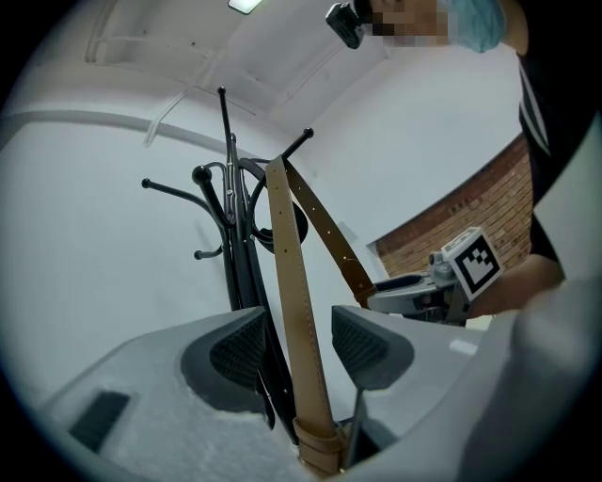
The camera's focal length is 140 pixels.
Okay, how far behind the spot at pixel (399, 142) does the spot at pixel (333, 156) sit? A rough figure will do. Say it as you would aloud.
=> Forty-five centimetres.
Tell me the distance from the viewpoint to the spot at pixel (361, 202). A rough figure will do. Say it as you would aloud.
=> One hundred nineteen centimetres.
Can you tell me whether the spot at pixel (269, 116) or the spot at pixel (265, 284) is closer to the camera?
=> The spot at pixel (265, 284).
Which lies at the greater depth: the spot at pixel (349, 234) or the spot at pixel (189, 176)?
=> The spot at pixel (349, 234).
